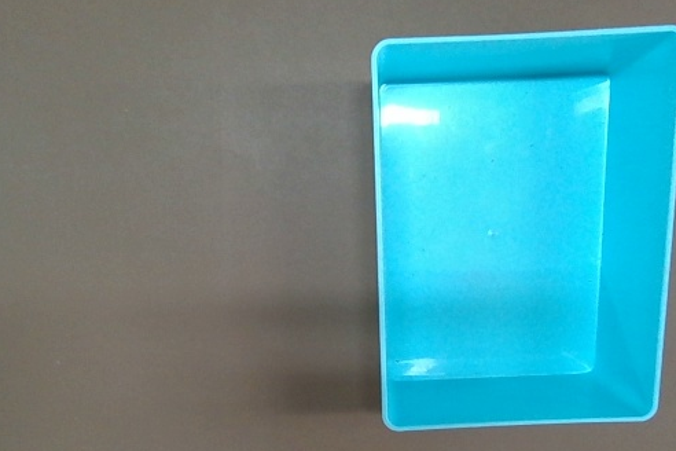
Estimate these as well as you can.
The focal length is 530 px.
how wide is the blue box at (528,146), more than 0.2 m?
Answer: yes
